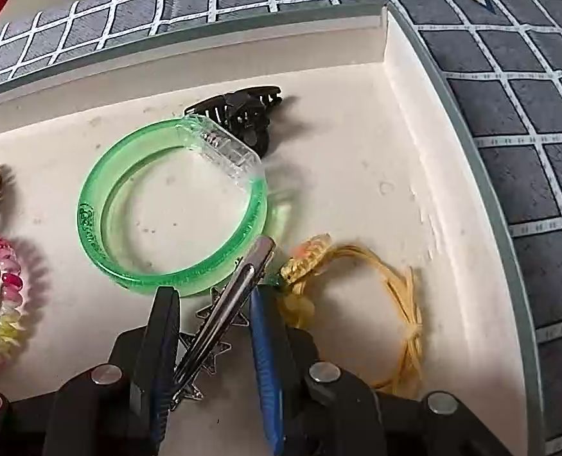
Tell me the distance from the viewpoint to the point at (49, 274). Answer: About 5.7 inches
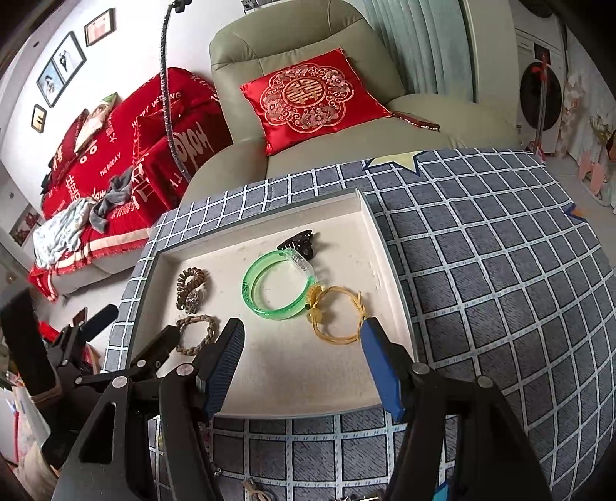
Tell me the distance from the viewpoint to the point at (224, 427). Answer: About 6.7 inches
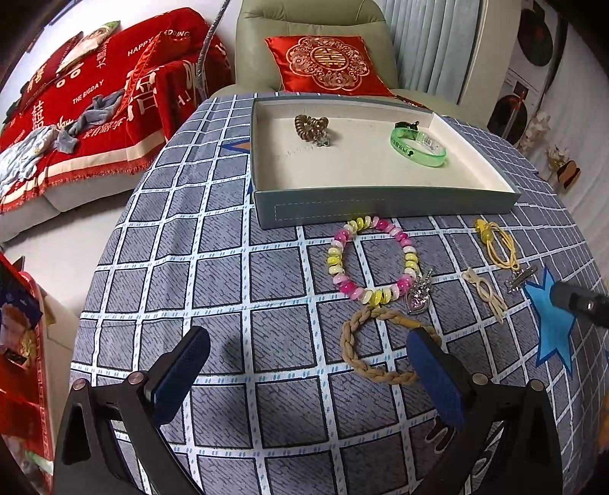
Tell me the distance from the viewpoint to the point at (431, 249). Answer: About 6.6 inches
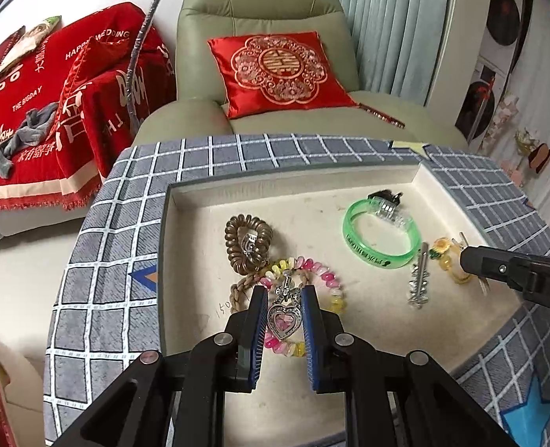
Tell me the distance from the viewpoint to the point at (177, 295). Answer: About 6.3 inches
